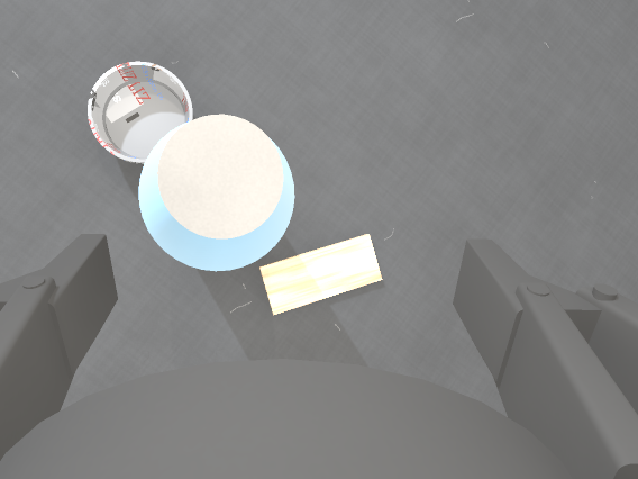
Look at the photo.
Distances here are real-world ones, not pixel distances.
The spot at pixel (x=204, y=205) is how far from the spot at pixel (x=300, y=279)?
~170 mm
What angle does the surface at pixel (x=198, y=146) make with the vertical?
~90 deg
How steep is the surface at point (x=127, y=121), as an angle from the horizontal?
~0 deg
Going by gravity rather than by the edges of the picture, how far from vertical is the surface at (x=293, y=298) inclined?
~90 deg
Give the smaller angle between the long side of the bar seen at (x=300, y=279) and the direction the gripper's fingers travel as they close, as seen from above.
~17 deg
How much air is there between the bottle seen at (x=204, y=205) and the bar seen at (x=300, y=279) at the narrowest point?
~16 mm
